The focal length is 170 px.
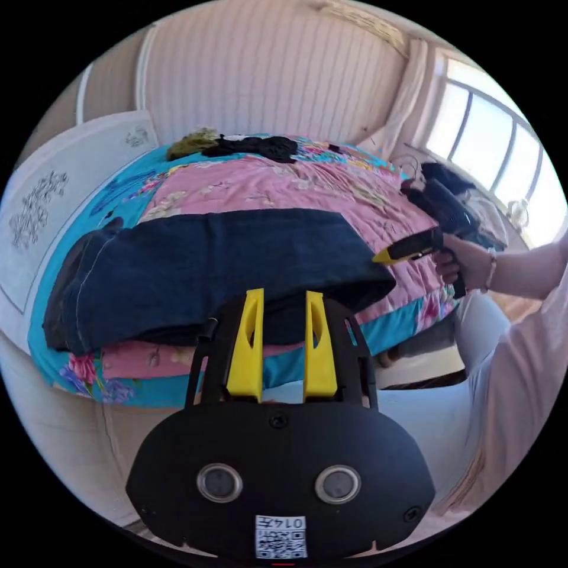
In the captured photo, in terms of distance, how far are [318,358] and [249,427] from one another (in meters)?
0.042

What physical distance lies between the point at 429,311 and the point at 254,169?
77.4 centimetres

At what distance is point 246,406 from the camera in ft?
0.161

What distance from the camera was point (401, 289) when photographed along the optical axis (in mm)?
319

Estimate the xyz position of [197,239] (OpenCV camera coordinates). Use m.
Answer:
(-0.160, -0.090, 0.264)

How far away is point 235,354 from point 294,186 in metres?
0.605

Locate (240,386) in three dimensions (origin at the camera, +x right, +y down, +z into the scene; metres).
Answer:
(-0.020, 0.040, 0.061)

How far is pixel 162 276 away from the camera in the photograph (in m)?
0.214

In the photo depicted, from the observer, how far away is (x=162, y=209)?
1.255ft

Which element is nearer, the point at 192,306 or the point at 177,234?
the point at 192,306

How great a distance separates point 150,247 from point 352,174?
89.6cm

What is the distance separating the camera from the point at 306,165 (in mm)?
656

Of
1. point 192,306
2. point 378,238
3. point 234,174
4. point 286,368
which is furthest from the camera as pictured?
point 234,174

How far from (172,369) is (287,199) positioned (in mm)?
487

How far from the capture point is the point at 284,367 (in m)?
0.254

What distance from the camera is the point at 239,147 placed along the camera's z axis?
2.477 feet

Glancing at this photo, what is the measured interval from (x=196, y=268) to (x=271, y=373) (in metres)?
0.204

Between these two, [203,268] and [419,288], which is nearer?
[203,268]

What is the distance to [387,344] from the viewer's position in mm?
317

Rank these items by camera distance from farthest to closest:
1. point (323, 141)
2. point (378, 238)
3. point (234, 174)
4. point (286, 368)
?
point (323, 141) > point (234, 174) > point (378, 238) > point (286, 368)

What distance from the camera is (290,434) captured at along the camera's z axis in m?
0.041

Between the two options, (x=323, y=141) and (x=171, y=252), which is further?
(x=323, y=141)

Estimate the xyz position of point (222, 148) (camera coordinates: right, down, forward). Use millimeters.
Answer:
(-390, -847, 734)
